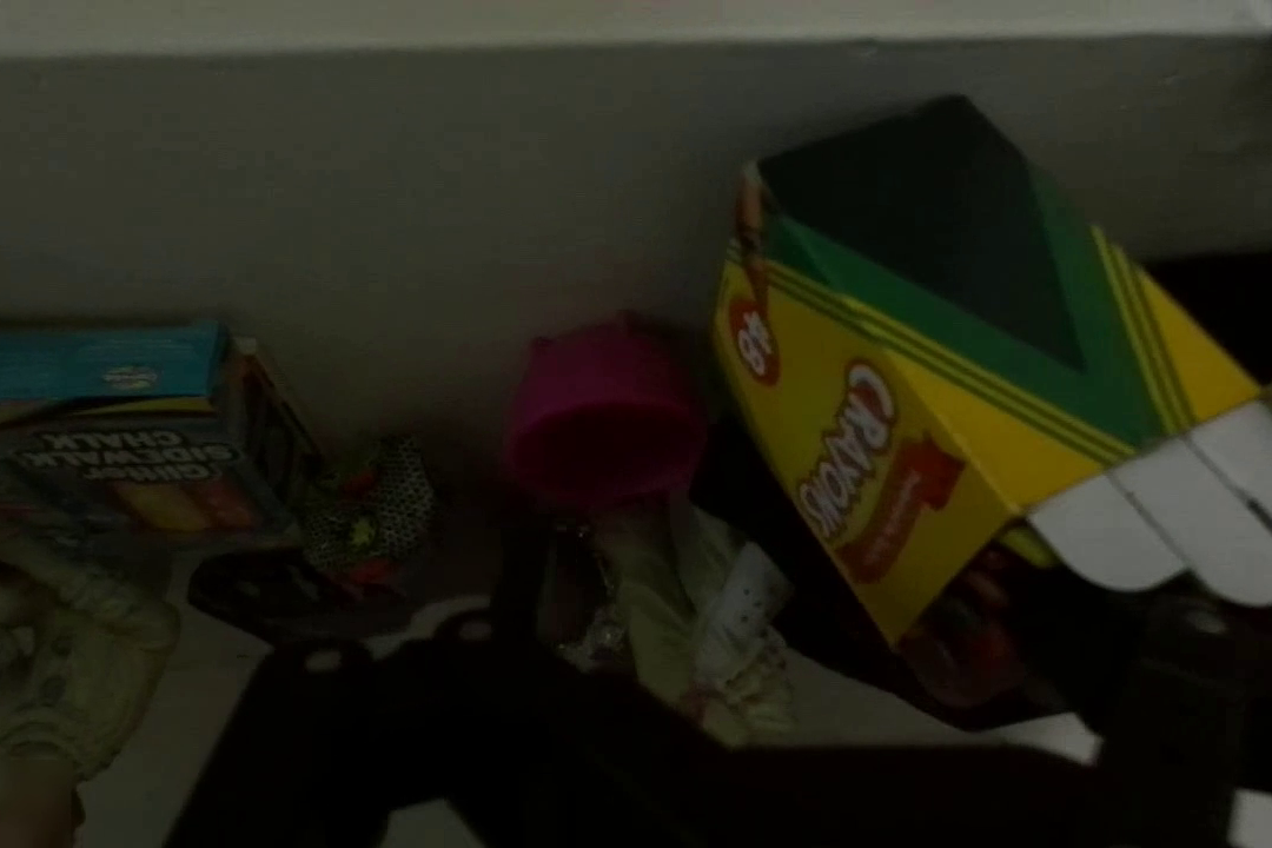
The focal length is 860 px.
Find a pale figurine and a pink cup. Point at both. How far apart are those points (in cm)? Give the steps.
Pale figurine: pixel (674, 601), depth ~ 29.5 cm
Pink cup: pixel (608, 412), depth ~ 24.6 cm
Difference in the image plane ~ 6.7 cm
Depth difference = 29.5 - 24.6 = 4.9 cm
Distance = sqrt(difference in the image plane**2 + depth difference**2) = sqrt(6.7**2 + 4.9**2) = 8.3 cm
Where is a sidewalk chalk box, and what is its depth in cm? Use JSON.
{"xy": [97, 435], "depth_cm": 21.8}
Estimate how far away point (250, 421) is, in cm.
23.3
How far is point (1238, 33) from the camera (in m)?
0.17
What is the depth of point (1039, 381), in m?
0.15
